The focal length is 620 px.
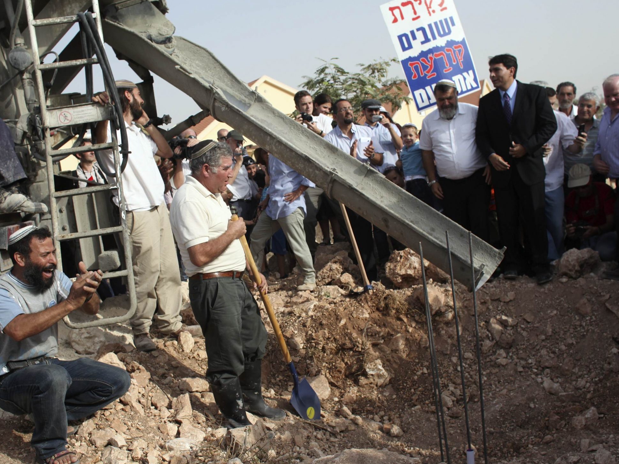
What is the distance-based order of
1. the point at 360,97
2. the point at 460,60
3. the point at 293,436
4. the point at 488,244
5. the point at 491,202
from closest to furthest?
the point at 293,436 < the point at 488,244 < the point at 491,202 < the point at 460,60 < the point at 360,97

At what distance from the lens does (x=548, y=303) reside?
18.0 ft

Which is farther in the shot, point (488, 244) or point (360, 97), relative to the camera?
point (360, 97)

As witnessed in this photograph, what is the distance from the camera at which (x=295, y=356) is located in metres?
5.57

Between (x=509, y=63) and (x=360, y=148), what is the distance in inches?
74.7

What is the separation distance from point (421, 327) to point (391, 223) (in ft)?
3.58

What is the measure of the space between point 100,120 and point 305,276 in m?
2.90

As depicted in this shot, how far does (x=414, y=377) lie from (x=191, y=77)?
3.19m

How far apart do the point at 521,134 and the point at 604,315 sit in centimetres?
171

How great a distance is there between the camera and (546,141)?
5.63m

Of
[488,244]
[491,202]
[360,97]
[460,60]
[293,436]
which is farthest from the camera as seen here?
[360,97]

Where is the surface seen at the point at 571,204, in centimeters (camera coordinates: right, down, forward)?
(267, -27, 641)

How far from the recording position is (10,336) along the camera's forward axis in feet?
12.0

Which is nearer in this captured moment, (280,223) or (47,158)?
(47,158)

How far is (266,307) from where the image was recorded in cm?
472

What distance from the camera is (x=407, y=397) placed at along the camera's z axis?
5208mm

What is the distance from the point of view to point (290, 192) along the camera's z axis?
6.56 m

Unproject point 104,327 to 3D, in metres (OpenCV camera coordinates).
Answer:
(-1.81, 0.84, 5.44)

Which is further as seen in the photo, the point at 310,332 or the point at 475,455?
the point at 310,332

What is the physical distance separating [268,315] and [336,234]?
3049mm

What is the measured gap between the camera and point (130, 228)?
5032mm

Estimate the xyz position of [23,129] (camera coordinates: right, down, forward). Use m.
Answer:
(-2.17, -0.78, 4.72)

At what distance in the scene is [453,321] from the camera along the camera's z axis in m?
5.58
